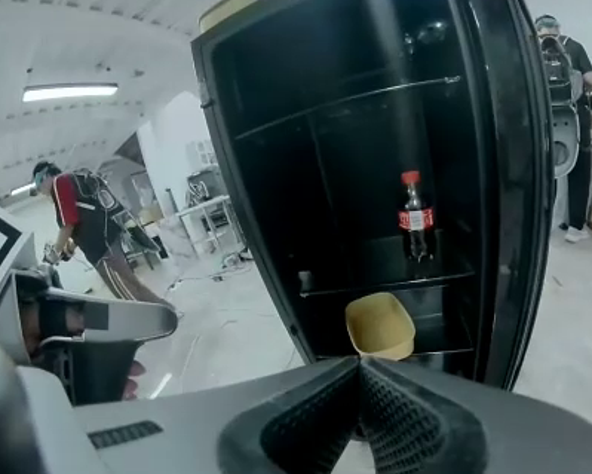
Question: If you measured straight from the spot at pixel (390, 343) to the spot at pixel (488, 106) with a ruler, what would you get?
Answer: 14.9 inches

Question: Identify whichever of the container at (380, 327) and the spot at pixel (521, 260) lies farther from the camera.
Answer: the container at (380, 327)

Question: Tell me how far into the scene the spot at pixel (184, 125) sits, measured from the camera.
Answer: 151.4 inches

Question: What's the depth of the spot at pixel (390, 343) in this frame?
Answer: 13.6 inches

